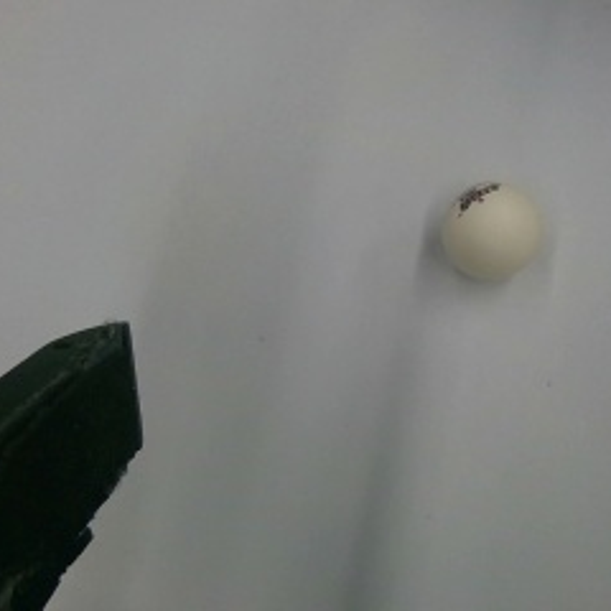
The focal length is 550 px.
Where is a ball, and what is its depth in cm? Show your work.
Pixel: (490, 232)
Endpoints: (461, 273), (521, 191)
Size in the image = √((521 - 461)² + (273 - 191)²) = 102 px
Real size ≈ 3.9 cm
Distance = focal length × real size / size in the image = 550 × 3.9 / 102 = 21.0 cm
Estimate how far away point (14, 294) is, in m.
0.28
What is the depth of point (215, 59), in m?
0.29
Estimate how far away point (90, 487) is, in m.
0.07
